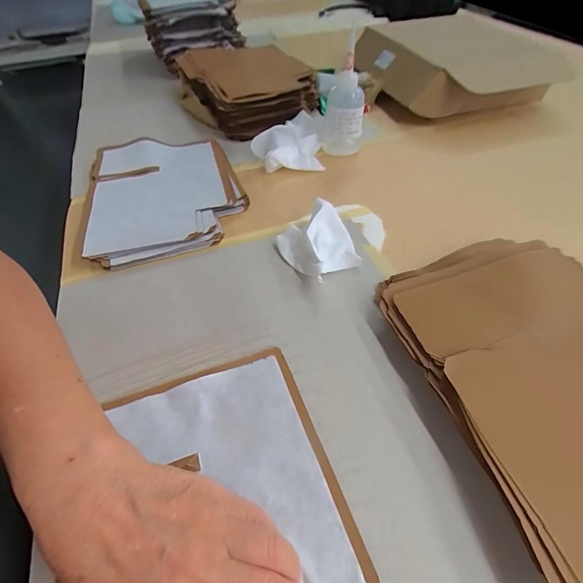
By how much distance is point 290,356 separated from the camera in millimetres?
312

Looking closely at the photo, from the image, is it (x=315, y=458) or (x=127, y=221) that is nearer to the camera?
(x=315, y=458)

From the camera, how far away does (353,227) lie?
429 millimetres

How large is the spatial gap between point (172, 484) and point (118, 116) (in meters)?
0.946

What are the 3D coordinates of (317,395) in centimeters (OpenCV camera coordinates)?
(2.3, 9.3, 28.8)

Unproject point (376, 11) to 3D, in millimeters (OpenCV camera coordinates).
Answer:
(262, -862, 992)

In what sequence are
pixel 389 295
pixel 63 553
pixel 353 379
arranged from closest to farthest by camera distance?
1. pixel 63 553
2. pixel 353 379
3. pixel 389 295

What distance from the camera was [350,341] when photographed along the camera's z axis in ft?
1.047

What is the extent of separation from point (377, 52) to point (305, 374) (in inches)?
28.16

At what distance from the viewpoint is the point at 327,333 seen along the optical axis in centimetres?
32.3

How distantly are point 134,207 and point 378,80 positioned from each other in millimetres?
526

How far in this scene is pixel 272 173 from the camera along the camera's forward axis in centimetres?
51.3

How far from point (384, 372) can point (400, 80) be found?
0.580m

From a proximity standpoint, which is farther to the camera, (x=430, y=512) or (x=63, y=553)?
(x=430, y=512)

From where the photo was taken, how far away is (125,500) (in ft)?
0.581

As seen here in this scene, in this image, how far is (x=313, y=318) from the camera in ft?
1.099

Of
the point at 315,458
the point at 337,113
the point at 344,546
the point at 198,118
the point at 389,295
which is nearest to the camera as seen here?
the point at 344,546

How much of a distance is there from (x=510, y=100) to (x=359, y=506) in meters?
0.744

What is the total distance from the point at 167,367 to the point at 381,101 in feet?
2.080

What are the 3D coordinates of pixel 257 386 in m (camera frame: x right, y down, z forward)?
(-0.031, 0.087, 0.295)

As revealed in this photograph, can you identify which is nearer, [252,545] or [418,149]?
[252,545]

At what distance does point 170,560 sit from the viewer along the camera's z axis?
164mm

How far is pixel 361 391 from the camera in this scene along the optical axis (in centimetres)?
28.8
